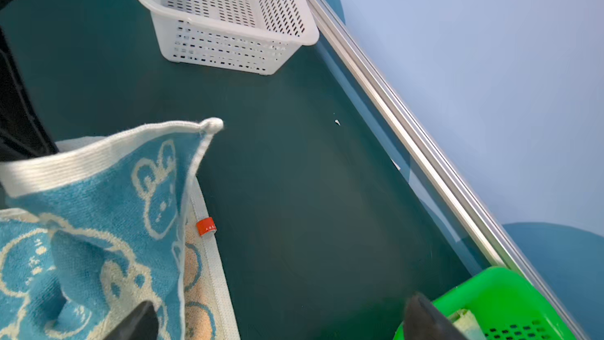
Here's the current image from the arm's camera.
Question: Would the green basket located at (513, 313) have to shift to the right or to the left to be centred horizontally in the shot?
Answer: Left

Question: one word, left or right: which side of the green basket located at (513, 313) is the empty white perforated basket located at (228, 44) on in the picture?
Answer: Left

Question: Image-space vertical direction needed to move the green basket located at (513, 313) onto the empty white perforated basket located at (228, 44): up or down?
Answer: Up

